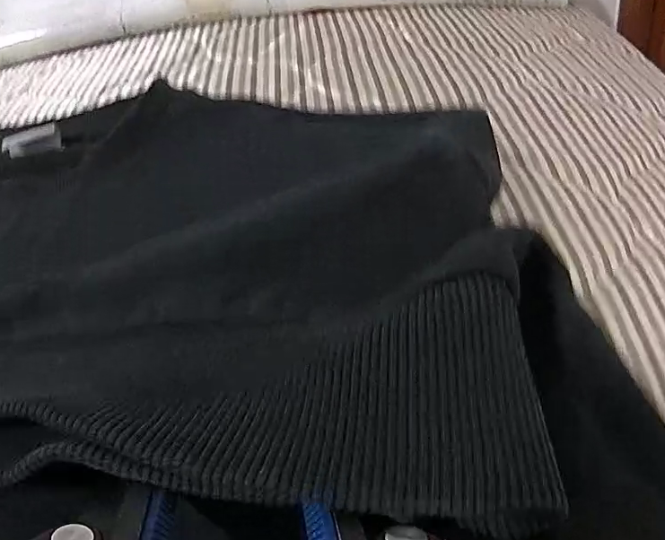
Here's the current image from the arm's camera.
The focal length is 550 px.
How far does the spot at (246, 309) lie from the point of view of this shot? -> About 7 inches from the camera.
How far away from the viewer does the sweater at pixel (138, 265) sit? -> Estimated at 8 inches.
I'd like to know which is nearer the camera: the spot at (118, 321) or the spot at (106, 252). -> the spot at (118, 321)
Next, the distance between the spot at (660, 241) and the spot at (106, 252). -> Looks like 10 inches.
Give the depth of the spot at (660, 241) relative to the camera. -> 9 inches or so.
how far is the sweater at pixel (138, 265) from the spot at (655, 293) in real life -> About 8 inches.
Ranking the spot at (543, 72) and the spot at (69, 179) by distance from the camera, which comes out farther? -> The spot at (543, 72) is the more distant one.
